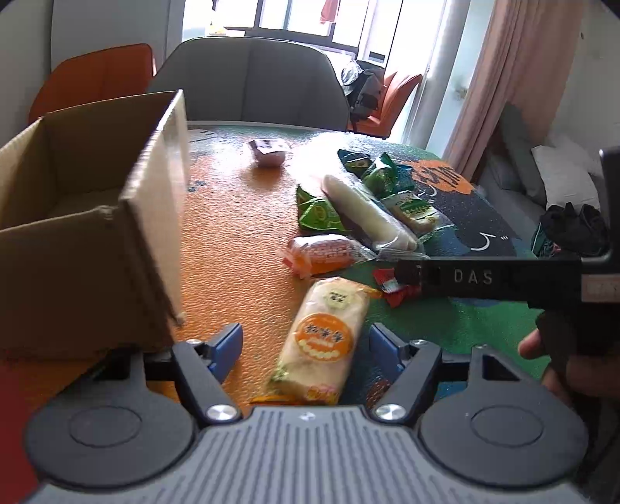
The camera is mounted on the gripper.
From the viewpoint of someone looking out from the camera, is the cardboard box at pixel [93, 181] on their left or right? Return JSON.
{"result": "left"}
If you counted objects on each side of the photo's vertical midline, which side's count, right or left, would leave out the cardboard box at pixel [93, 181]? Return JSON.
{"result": "right"}
